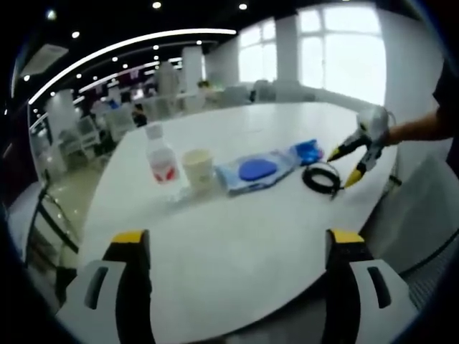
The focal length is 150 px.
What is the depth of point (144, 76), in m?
2.237
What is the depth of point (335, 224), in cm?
24.2
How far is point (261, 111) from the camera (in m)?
1.044
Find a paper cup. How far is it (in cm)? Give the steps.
Pixel: (196, 160)
Edges: (185, 171), (213, 169)
Span in pixels = √((213 − 185)² + (171 − 169)²) = 28 px
Real span ≈ 6.1 cm
Depth = focal length × real span ÷ span in pixels = 150 × 6.1 ÷ 28 = 32.7 cm
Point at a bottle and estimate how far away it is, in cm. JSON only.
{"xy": [161, 158], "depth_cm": 26.2}
